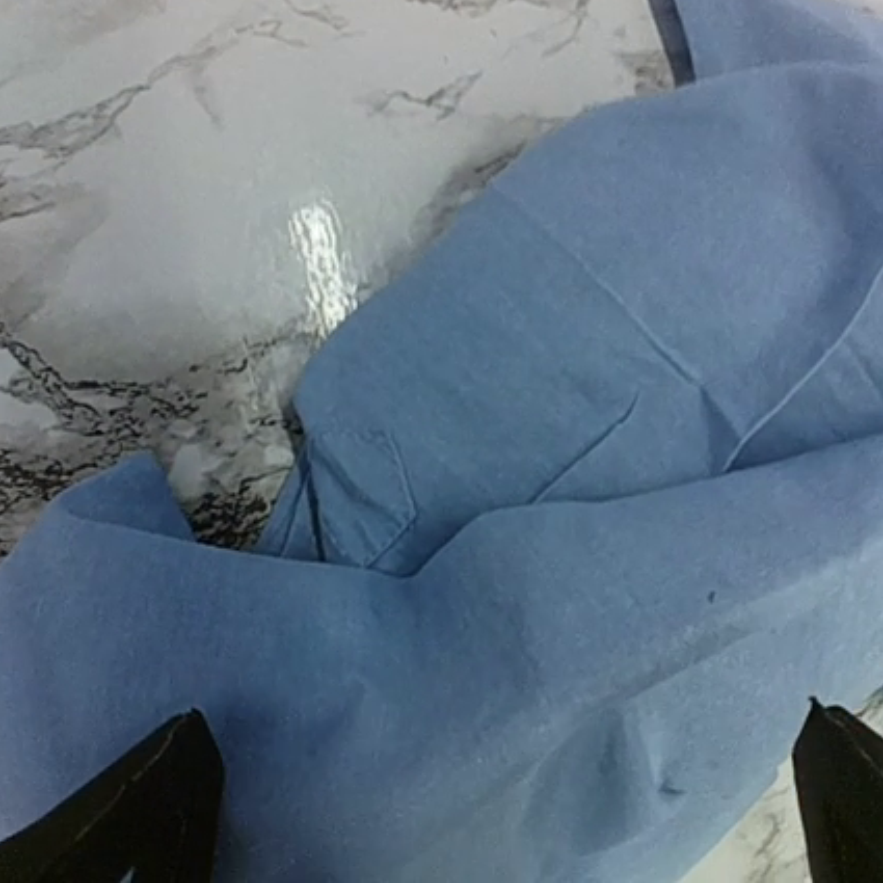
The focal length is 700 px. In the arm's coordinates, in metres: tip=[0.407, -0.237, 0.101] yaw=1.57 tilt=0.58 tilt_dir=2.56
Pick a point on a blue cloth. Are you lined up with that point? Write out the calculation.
Blue cloth: at (711, 437)
Where the gripper would land: (476, 723)
Error right in the picture ≈ 0.060 m
Error up in the picture ≈ 0.046 m
Picture right, in the arm's axes = (cos(yaw), sin(yaw)) = (cos(1.57), sin(1.57)) = (0.001, 1.000)
Picture up, in the arm's axes = (-sin(yaw), cos(yaw)) = (-1.000, 0.001)
Move = error right · picture right + error up · picture up = 0.060 · (0.001, 1.000) + 0.046 · (-1.000, 0.001) = (-0.046, 0.060) m
Target = tip + move = (0.407, -0.237) + (-0.046, 0.060) = (0.361, -0.177) m
Length of the move = √((-0.046)² + 0.060²) = 0.076 m
Lined up (within 0.02 m)? 0.076 ≥ 0.02, so no
